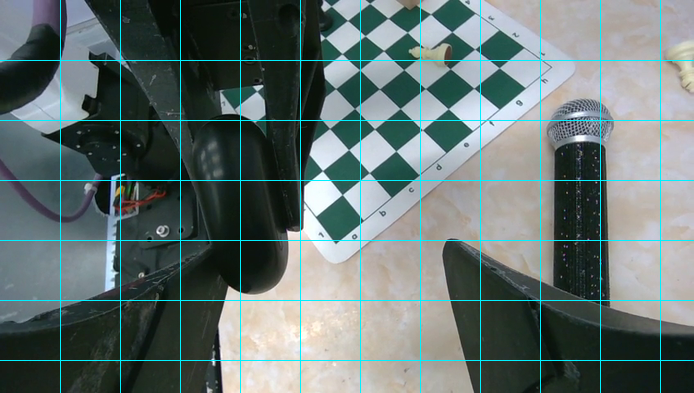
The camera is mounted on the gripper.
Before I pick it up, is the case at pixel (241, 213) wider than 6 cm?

nope

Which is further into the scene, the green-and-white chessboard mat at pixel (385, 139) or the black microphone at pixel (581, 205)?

the green-and-white chessboard mat

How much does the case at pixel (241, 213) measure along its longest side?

6.6 cm

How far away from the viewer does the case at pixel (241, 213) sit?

12.0 cm

